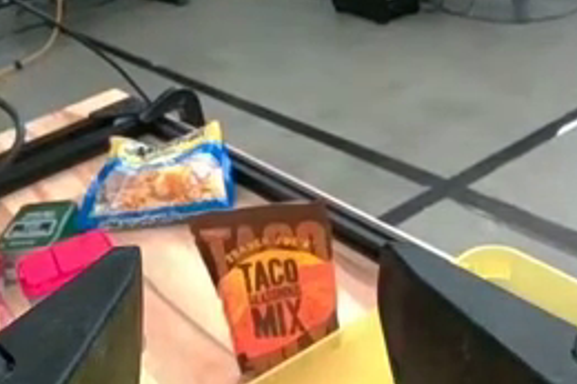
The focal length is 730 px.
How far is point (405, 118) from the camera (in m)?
2.657
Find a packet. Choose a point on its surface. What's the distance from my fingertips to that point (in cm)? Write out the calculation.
Where the fingertips would meet: at (276, 284), depth ≈ 10.9 cm
Packet: at (267, 254), depth ≈ 41.5 cm
Ahead = object depth - fingertip depth = 41.5 - 10.9 = 30.6 cm
Right of the fingertips ≈ 2.4 cm
Down from the fingertips ≈ 3.5 cm
Distance = sqrt(ahead^2 + right^2 + down^2) = sqrt(30.6^2 + 2.4^2 + 3.5^2) = 30.9 cm
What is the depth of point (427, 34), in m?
3.367
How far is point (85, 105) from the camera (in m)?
0.936
